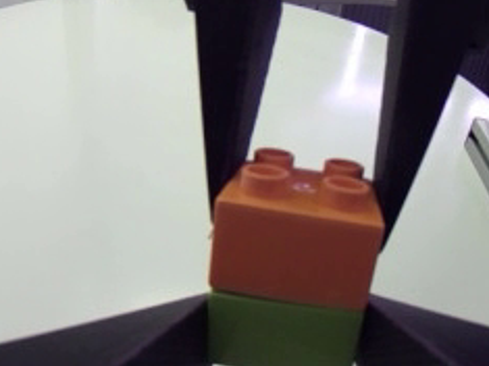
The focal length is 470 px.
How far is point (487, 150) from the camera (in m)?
0.46
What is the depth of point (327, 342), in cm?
9.3
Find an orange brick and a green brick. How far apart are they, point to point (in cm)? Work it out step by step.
Orange brick: at (298, 223), depth ≈ 8.6 cm
Green brick: at (281, 337), depth ≈ 9.4 cm
Gap across the image ≈ 2.5 cm
Depth gap = 9.4 - 8.6 = 0.8 cm
Distance = sqrt(gap across the image^2 + depth gap^2) = sqrt(2.5^2 + 0.8^2) = 2.6 cm
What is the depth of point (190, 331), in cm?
8.2
